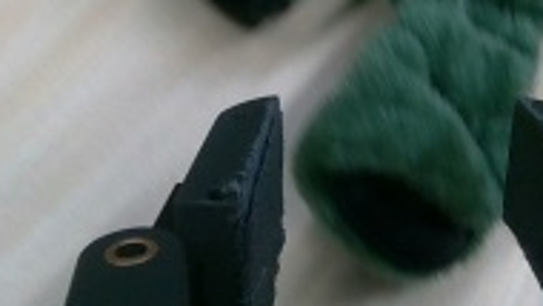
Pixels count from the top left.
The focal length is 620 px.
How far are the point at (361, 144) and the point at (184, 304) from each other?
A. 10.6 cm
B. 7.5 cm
B.
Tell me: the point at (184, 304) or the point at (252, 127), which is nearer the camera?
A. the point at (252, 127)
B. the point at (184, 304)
B.
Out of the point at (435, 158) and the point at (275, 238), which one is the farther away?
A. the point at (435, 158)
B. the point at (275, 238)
A.
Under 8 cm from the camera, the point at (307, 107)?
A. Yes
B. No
B.
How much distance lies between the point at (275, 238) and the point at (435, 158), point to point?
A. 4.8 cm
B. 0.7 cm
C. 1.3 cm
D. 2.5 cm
A.
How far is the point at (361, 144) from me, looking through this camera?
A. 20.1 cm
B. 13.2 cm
B.
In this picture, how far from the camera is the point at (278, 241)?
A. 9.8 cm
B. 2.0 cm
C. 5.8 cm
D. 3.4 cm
A.
